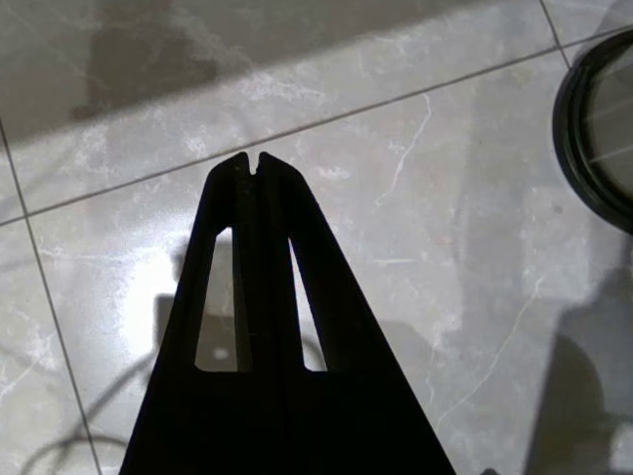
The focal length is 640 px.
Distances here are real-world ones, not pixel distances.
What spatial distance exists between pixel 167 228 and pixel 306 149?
17.1 cm

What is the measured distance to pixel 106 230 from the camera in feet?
2.100

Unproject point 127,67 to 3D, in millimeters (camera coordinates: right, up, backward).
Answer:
(-207, 186, -665)

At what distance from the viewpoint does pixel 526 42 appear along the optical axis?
74.9 cm

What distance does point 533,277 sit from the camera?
718mm

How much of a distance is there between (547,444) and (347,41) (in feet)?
1.525

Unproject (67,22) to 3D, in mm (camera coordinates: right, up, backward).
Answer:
(-275, 238, -659)

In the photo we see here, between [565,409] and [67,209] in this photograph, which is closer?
[67,209]

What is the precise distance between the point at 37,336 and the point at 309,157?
0.334 m

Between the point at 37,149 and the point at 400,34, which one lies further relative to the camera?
the point at 400,34

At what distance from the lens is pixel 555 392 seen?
707 mm

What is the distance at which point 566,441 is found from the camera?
703 millimetres

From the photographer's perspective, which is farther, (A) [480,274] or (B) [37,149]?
(A) [480,274]

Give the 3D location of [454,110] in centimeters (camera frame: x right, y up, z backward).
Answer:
(14.4, 13.9, -72.5)

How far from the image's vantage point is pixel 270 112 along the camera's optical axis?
68.9 cm

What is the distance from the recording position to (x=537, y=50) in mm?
750

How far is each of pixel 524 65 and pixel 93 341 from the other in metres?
0.552

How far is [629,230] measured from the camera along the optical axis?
739 millimetres

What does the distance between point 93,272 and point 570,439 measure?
0.511 metres

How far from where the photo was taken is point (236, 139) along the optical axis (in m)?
0.671

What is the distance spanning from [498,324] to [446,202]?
136mm
